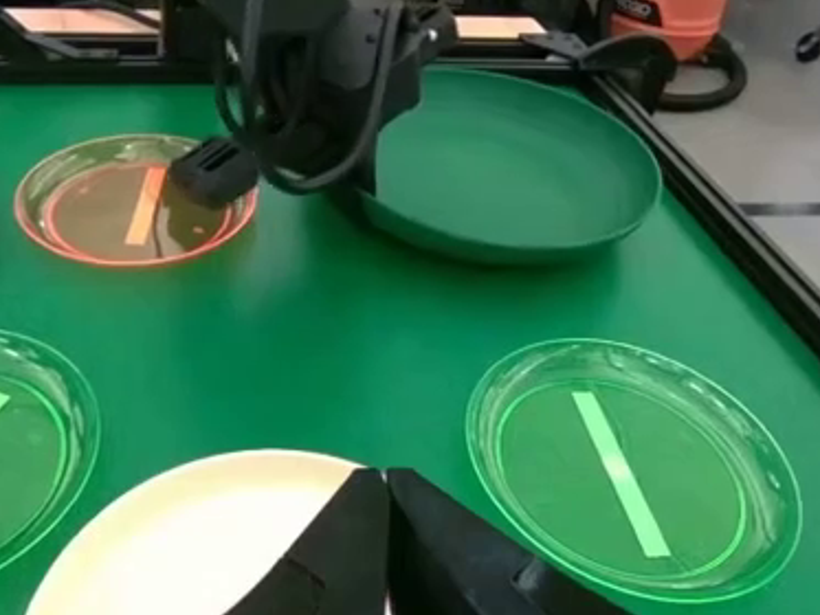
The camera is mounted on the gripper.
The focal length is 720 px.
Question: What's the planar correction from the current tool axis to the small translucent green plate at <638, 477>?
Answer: right: 145 mm, down: 111 mm

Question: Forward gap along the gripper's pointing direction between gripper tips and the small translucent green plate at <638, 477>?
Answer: around 207 mm

